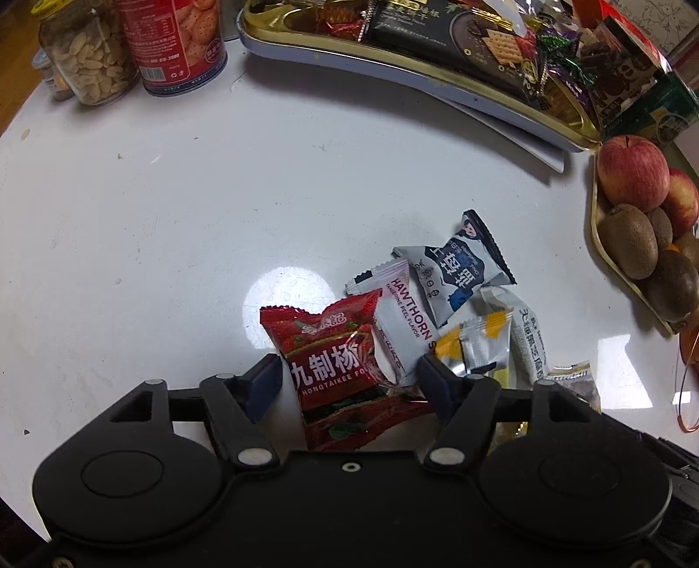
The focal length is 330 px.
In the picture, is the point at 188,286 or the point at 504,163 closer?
the point at 188,286

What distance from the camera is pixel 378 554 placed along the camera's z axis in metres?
0.037

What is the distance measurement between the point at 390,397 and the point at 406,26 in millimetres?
212

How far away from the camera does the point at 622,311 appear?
0.215 meters

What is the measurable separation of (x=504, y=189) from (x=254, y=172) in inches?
6.98

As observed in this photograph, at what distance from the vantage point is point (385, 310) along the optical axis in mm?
163

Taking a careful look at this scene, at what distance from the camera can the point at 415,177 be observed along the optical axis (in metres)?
0.205

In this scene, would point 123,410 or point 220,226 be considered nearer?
point 123,410

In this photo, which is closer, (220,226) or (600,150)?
(220,226)

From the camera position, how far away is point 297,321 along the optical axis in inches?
6.17

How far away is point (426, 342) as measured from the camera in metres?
0.159

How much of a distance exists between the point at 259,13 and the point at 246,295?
0.623 feet

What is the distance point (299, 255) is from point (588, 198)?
0.264 m

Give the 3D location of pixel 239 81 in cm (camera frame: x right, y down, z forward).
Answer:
(-8.8, -15.7, 20.5)

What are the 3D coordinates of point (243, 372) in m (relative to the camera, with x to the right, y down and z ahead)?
(-0.057, 0.046, 0.159)

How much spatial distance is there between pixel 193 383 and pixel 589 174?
372mm

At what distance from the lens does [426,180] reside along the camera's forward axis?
0.206 m

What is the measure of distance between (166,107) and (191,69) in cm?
3.5

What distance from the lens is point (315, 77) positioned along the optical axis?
21.5 centimetres

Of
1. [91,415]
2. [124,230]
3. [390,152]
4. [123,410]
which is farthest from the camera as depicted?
[390,152]

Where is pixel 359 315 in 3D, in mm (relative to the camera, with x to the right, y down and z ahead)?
(3, 15, 157)

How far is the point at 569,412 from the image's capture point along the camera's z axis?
0.072 metres

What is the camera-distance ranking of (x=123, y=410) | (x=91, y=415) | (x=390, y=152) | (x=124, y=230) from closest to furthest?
(x=123, y=410) < (x=91, y=415) < (x=124, y=230) < (x=390, y=152)
